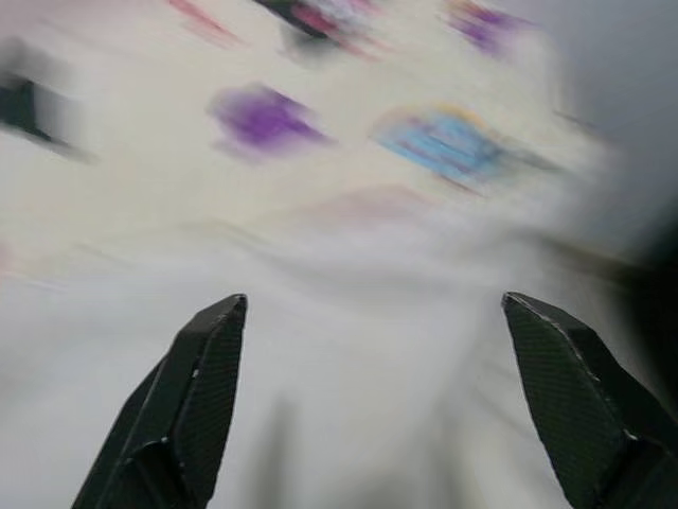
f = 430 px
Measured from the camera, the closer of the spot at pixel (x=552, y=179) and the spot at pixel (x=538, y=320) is the spot at pixel (x=538, y=320).
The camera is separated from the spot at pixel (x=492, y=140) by 42 cm.
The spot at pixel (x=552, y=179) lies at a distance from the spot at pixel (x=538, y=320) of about 40 cm.
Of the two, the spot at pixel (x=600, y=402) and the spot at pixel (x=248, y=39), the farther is the spot at pixel (x=248, y=39).
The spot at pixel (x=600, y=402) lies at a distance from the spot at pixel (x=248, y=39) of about 49 cm.
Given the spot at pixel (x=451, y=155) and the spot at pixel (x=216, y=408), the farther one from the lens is the spot at pixel (x=451, y=155).
